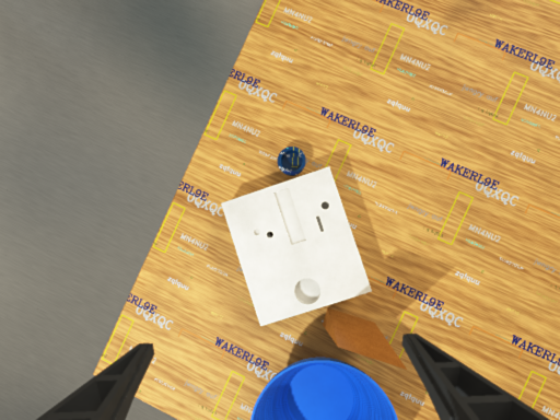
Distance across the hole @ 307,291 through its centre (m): 0.033 m
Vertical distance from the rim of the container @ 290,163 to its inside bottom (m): 0.015 m
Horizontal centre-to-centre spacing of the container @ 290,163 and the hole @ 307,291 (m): 0.169 m
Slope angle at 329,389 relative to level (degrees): 0 deg
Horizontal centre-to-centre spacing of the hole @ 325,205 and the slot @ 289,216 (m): 0.046 m
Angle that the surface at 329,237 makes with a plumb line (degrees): 89 deg
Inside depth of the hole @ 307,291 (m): 0.013 m
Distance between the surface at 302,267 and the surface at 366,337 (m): 0.107 m
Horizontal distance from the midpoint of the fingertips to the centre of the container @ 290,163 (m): 0.126 m
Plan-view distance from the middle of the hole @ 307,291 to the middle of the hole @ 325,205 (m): 0.109 m
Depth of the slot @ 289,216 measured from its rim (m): 0.003 m
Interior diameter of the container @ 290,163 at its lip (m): 0.029 m
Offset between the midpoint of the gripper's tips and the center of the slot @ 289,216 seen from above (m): 0.052 m
